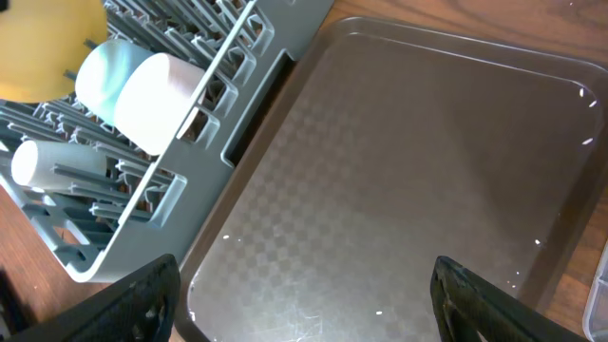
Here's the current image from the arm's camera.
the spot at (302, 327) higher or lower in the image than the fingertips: lower
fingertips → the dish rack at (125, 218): 10.0 in
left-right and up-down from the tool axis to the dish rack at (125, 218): left 6.5 in and down 3.5 in
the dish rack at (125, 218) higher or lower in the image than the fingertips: higher
